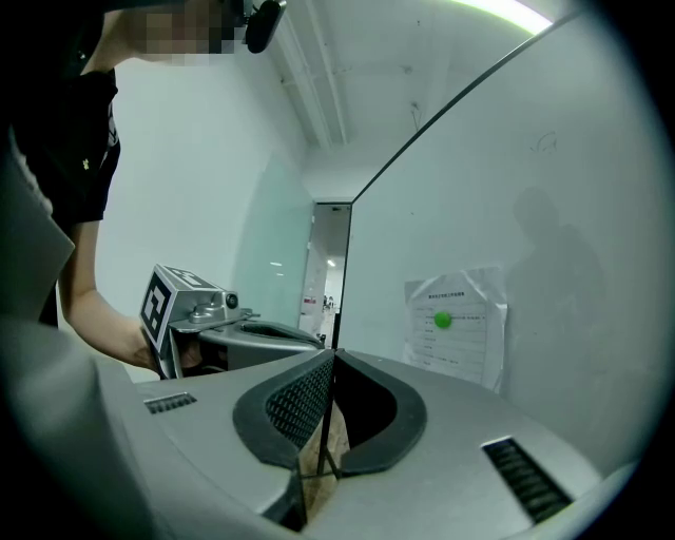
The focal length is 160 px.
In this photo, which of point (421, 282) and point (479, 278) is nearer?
point (479, 278)

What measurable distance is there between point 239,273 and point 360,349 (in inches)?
38.29

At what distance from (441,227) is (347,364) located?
1.063ft

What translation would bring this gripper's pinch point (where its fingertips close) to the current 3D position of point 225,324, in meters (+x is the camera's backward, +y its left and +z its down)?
(-0.026, 0.104, 0.002)

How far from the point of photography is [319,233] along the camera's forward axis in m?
2.07

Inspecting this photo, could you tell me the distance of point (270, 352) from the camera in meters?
0.10

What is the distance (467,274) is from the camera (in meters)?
0.22

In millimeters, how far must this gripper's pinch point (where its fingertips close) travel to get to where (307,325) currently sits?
1984

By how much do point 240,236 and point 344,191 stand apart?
1.33m

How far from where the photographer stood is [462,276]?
232mm

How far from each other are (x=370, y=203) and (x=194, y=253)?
3.380ft

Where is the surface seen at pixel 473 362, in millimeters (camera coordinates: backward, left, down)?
(-179, -208, 144)

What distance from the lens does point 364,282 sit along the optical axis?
0.56 m

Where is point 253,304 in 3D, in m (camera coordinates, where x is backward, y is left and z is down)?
(-1.128, 0.649, 0.276)

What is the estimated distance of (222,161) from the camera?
0.86 meters

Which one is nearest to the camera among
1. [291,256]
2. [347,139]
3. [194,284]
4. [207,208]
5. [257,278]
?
[194,284]

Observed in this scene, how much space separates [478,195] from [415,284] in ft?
0.71

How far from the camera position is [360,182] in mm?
1858

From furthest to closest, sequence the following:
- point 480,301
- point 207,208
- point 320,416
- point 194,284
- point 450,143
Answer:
point 207,208, point 450,143, point 480,301, point 194,284, point 320,416

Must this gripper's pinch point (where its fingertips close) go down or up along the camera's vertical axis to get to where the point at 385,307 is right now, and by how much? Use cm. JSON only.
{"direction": "down", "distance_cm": 5.4}

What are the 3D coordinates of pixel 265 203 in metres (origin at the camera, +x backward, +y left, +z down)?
(-1.232, 0.618, -0.559)

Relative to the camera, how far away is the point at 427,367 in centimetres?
25.3

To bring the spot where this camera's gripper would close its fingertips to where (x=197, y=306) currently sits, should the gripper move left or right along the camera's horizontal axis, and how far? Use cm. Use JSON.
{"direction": "left", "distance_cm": 12.7}

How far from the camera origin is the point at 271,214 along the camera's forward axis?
1302 millimetres

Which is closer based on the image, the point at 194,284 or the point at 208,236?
the point at 194,284

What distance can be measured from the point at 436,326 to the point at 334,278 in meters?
2.49

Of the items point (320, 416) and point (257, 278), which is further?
point (257, 278)
